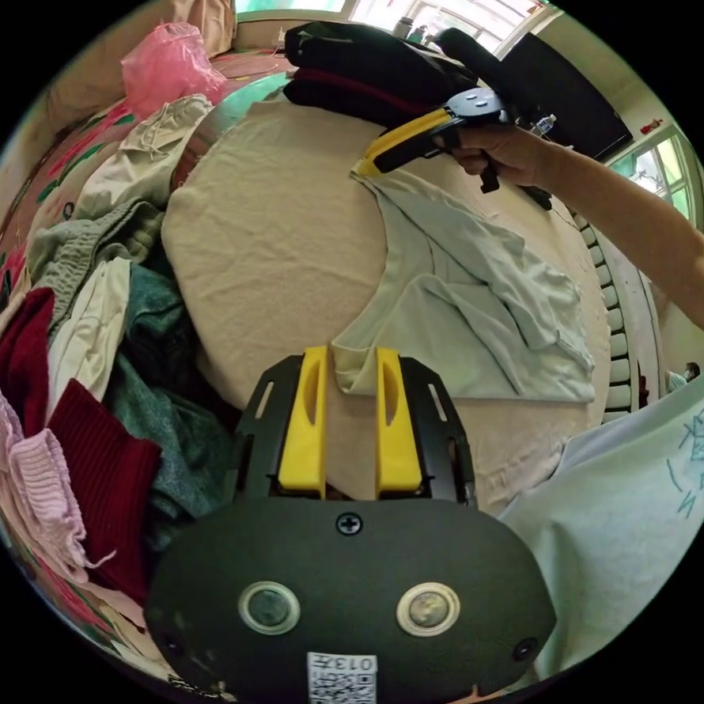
closer to viewer the spot at pixel (442, 334) vs the spot at pixel (511, 274) - The spot at pixel (442, 334)
depth gap the spot at pixel (530, 315) vs the spot at pixel (378, 528) - 22.1 cm
closer to camera (the spot at pixel (312, 263) vs the spot at pixel (237, 340)) - The spot at pixel (237, 340)
direct distance the spot at pixel (442, 334)–the spot at pixel (312, 263) - 15.3 cm
